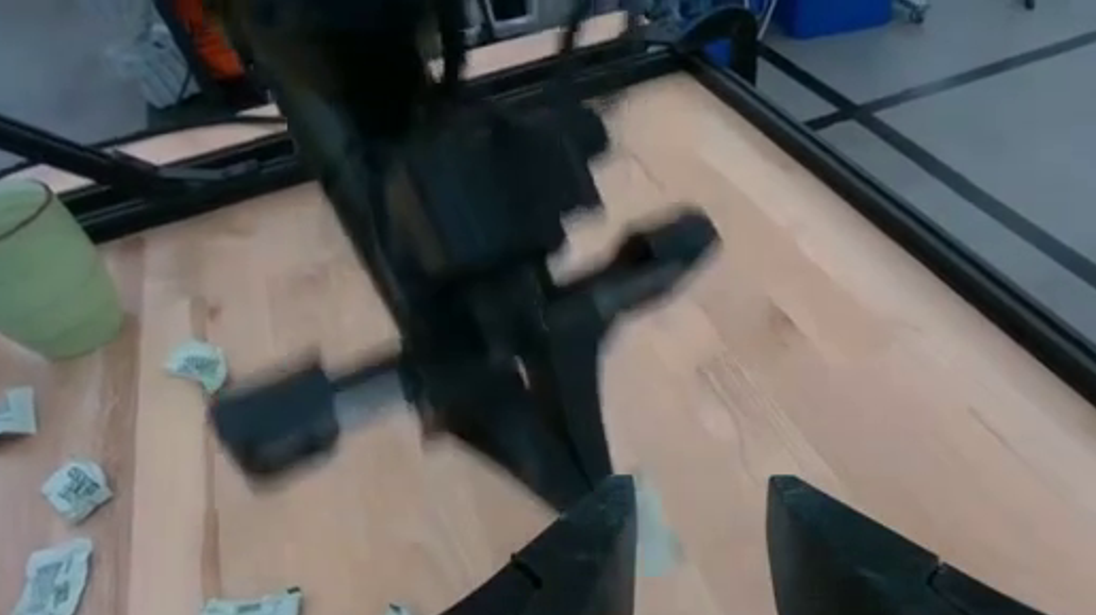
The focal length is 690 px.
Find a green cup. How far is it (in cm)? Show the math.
Position in the image: (28, 281)
Edges: (35, 181), (35, 350)
Apparent size = 350 - 181 = 169 px
Real size ≈ 11.4 cm
Depth = focal length · real size / apparent size = 690 · 11.4 / 169 = 46.5 cm
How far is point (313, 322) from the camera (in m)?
0.499
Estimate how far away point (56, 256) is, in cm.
45.2
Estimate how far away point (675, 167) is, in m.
0.595
